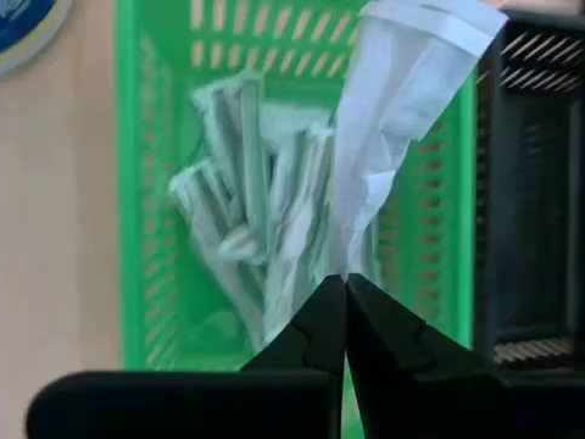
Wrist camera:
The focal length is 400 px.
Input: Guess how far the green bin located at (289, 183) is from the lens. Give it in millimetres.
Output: 158 mm.
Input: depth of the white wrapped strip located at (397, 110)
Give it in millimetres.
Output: 107 mm.
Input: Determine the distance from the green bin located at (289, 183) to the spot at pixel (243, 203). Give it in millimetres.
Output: 20 mm.
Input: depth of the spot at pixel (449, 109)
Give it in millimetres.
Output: 142 mm.
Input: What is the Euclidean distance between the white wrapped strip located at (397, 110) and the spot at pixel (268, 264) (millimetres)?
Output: 80 mm.
